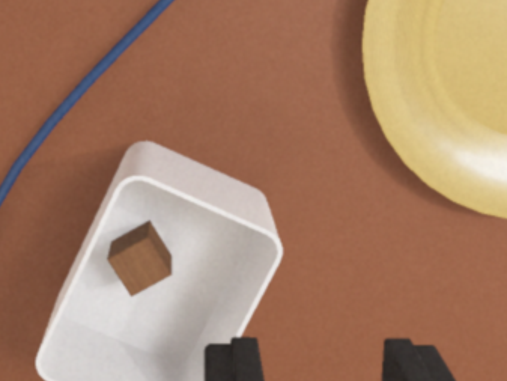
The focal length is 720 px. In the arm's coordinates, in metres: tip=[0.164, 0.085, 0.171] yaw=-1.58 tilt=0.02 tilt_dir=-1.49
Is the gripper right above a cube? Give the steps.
Cube: at (140, 258)
Where the gripper would land: (237, 120)
Error right in the picture ≈ -0.057 m
Error up in the picture ≈ -0.076 m
Picture right, in the arm's axes = (cos(yaw), sin(yaw)) = (cos(-1.58), sin(-1.58)) = (-0.009, -1.000)
Picture up, in the arm's axes = (-sin(yaw), cos(yaw)) = (1.000, -0.009)
Move = error right × picture right + error up × picture up = -0.057 × (-0.009, -1.000) + (-0.076) × (1.000, -0.009) = (-0.075, 0.058) m
Target = tip + move = (0.164, 0.085) + (-0.075, 0.058) = (0.089, 0.143) m
Length of the move = √((-0.075)² + 0.058²) = 0.095 m
Lined up (within 0.02 m)? 0.095 ≥ 0.02, so no
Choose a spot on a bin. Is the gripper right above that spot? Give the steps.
Bin: at (175, 315)
Where the gripper would land: (237, 120)
Error right in the picture ≈ -0.037 m
Error up in the picture ≈ -0.126 m
Picture right, in the arm's axes = (cos(yaw), sin(yaw)) = (cos(-1.58), sin(-1.58)) = (-0.009, -1.000)
Picture up, in the arm's axes = (-sin(yaw), cos(yaw)) = (1.000, -0.009)
Move = error right × picture right + error up × picture up = -0.037 × (-0.009, -1.000) + (-0.126) × (1.000, -0.009) = (-0.126, 0.038) m
Target = tip + move = (0.164, 0.085) + (-0.126, 0.038) = (0.038, 0.123) m
Length of the move = √((-0.126)² + 0.038²) = 0.132 m
Lined up (within 0.02 m)? 0.132 ≥ 0.02, so no
